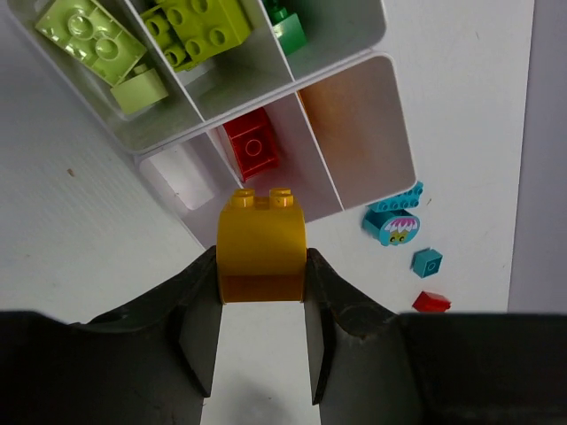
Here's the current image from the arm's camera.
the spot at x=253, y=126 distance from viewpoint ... 25.9 cm
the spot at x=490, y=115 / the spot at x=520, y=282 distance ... 39.6 cm
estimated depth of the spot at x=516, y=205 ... 55.7 cm
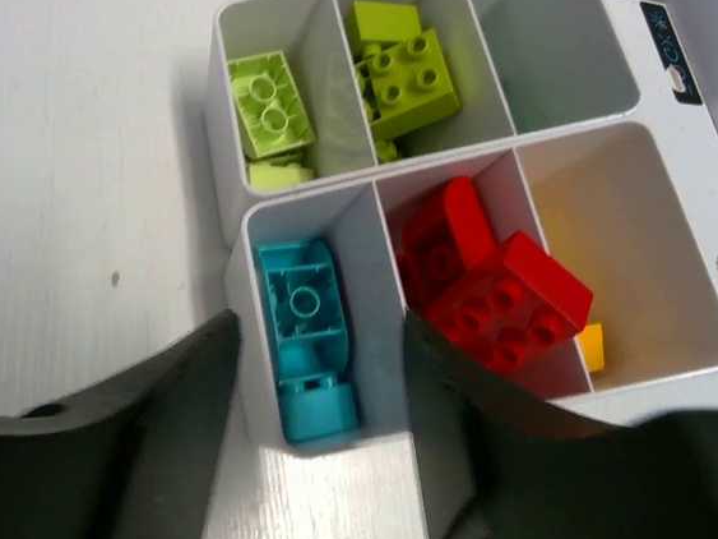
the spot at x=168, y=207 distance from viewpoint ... 25.2 cm
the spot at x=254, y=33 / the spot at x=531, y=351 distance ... 18.6 cm
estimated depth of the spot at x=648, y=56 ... 44.9 cm
